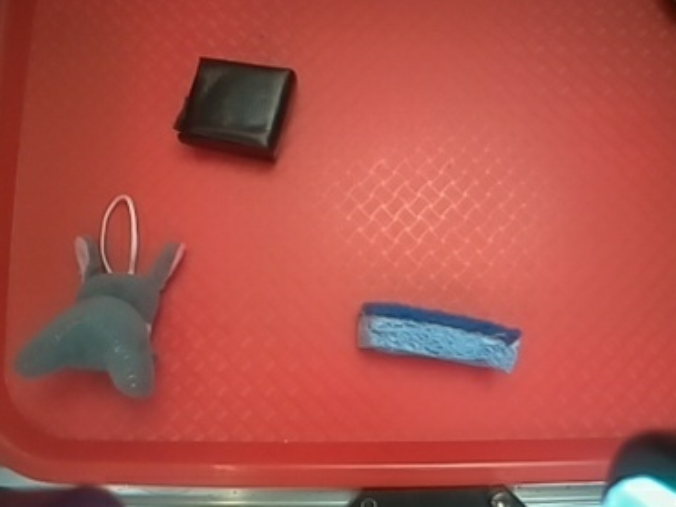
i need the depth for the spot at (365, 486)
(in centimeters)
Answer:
Around 29.2 cm.
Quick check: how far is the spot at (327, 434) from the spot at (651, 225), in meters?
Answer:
Best guess: 0.214 m.
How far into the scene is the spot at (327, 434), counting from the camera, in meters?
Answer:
About 0.316 m from the camera.
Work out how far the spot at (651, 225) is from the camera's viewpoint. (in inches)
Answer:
It's 12.8 in away.
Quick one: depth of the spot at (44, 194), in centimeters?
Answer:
Estimated at 34.9 cm.
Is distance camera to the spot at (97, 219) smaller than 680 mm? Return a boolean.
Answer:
true
